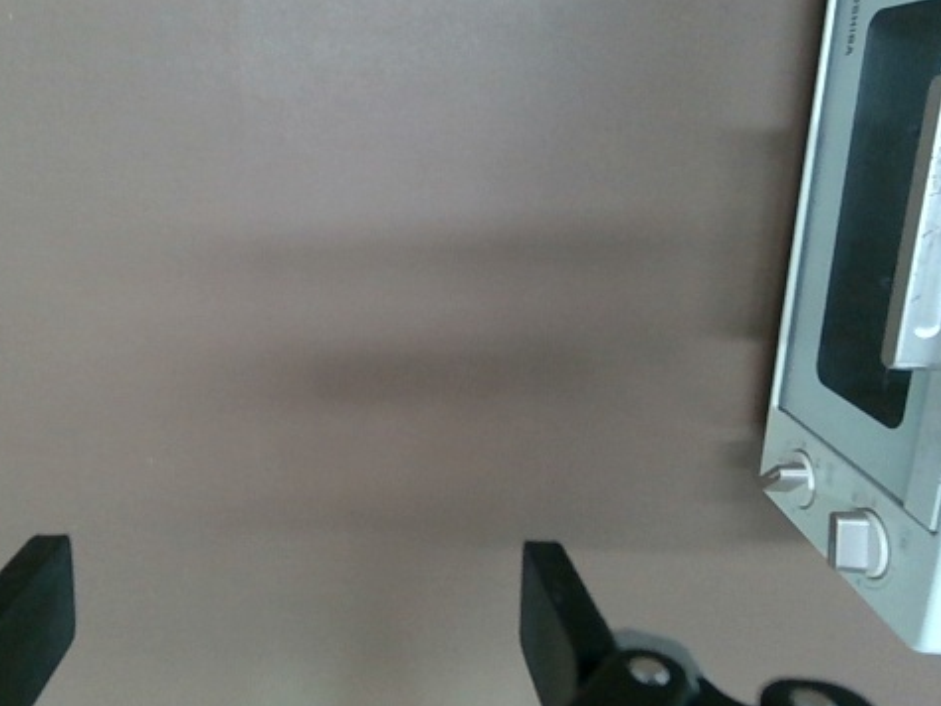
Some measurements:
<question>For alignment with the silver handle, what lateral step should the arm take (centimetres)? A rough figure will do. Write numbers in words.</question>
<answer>Twenty-seven centimetres right.</answer>
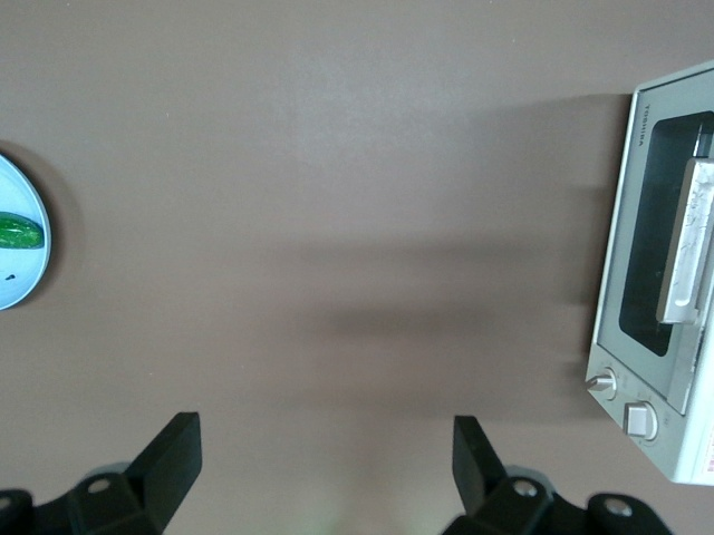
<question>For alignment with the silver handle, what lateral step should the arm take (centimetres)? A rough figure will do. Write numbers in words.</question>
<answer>Twenty-seven centimetres right.</answer>
